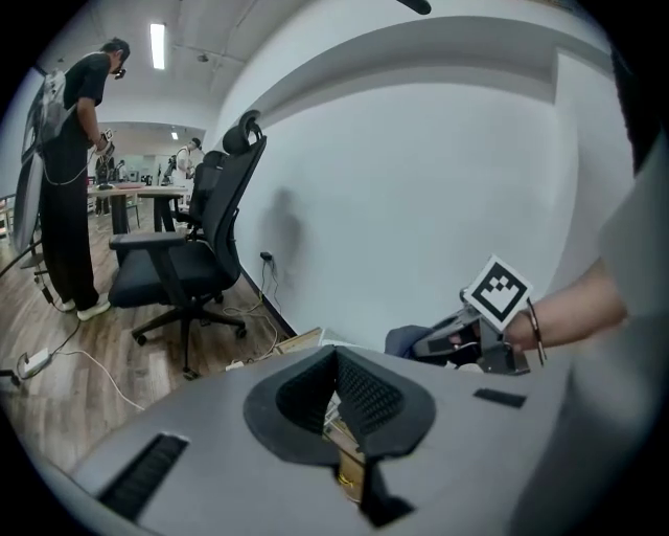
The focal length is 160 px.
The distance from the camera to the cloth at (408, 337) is 22.6 cm.
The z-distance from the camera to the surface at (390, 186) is 46.3 cm.
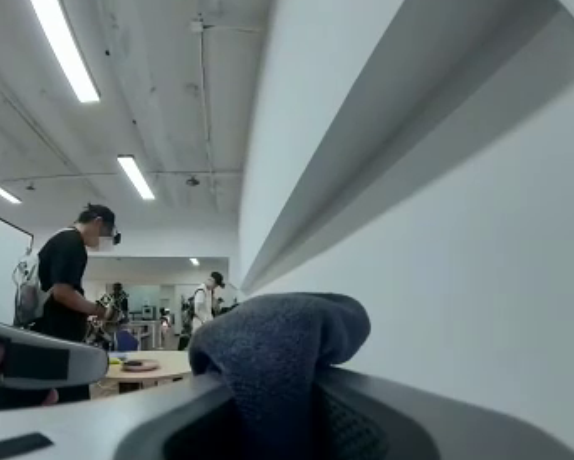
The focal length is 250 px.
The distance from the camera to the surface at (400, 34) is 31.0 cm.
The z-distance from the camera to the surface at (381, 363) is 61.6 cm.
